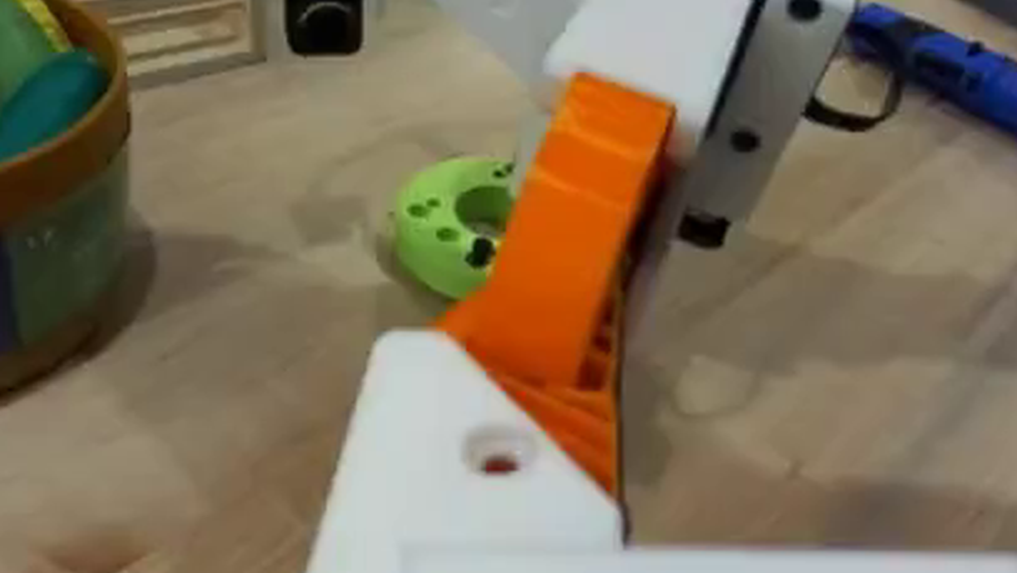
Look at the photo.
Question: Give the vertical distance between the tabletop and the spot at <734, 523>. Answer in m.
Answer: 0.000 metres

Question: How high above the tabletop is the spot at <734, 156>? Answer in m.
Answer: 0.156 metres

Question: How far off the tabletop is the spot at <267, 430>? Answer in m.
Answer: 0.000 metres

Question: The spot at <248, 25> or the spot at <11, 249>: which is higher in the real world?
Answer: the spot at <11, 249>

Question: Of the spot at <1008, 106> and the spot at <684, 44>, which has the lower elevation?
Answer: the spot at <1008, 106>

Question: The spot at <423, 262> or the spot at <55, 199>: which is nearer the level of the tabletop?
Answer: the spot at <423, 262>

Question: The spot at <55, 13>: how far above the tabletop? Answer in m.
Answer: 0.093 metres

